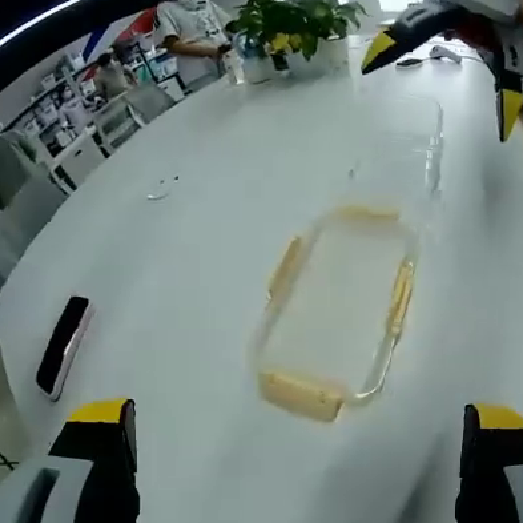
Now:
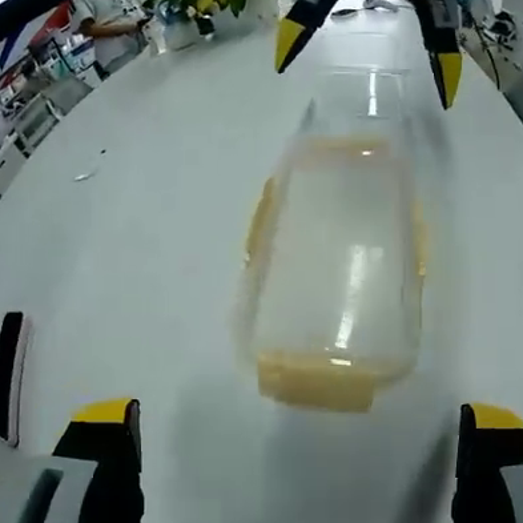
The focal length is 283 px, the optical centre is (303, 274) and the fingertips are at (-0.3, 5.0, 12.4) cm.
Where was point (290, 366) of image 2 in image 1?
[282, 378]
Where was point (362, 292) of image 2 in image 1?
[350, 338]
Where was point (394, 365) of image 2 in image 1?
[357, 395]
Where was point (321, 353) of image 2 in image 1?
[306, 376]
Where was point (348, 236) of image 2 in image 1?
[351, 294]
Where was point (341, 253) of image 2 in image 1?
[343, 307]
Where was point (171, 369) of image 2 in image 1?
[198, 369]
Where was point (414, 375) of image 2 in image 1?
[376, 405]
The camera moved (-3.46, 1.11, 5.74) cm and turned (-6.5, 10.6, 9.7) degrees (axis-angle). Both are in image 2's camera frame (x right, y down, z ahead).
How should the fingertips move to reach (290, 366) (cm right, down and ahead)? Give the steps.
Match in image 1: (282, 378)
Lens distortion: small
Without the rotation = (282, 378) rotated by (6.5, -10.6, -9.7) degrees = (245, 351)
Shift in x = 245 - 290 = -45 px
Pixels from centre = 245 - 303 = -58 px
Depth = (focal length * move right - pixels from centre * move ahead) / shift = (283 * (-3.46) - (-58) * 5.74) / (-45) = (-979.18 - (-332.92)) / (-45) = -646.26 / (-45) = 14.4 cm
Right of the camera ~ -0.7 cm
Down from the camera ~ 4.9 cm
Offset = (right, down, depth) - fingertips = (-0.7, 4.9, 14.4) - (-0.3, 5.0, 12.4) = (-0.4, -0.1, 2.0) cm
If I closed now, would that point be between the fingertips? no
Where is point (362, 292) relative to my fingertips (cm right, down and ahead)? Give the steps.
Match in image 1: (350, 338)
Lens distortion: small
Without the rotation = (350, 338) rotated by (6.5, -10.6, -9.7) degrees = (304, 300)
Shift in x = 304 - 362 = -58 px
Pixels from centre = 304 - 303 = 1 px
Depth = (focal length * move right - pixels from centre * move ahead) / shift = (283 * (-3.46) - 1 * 5.74) / (-58) = (-979.18 - 5.74) / (-58) = -984.92 / (-58) = 17.0 cm
Right of the camera = (x - centre x) * depth / focal length = (362 - 303) * 17.0 / 283 = 3.5 cm
Down from the camera = (y - centre y) * depth / focal length = (292 - 274) * 17.0 / 283 = 1.1 cm
Offset = (right, down, depth) - fingertips = (3.5, 1.1, 17.0) - (-0.3, 5.0, 12.4) = (3.8, -3.9, 4.6) cm
If I closed now, would that point be between the fingertips? no
